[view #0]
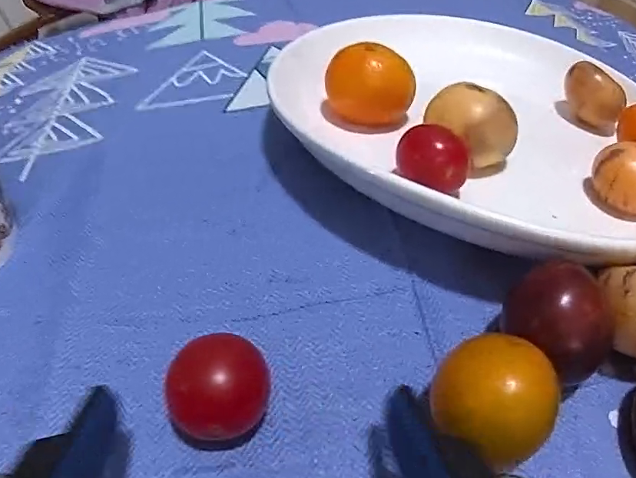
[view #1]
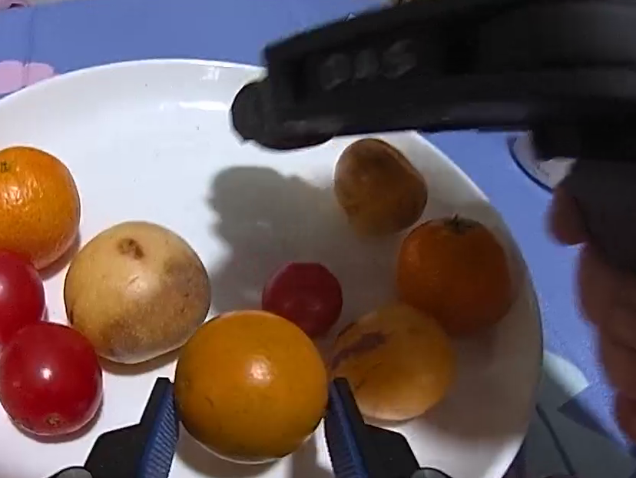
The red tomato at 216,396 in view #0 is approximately 2.9 cm in width.
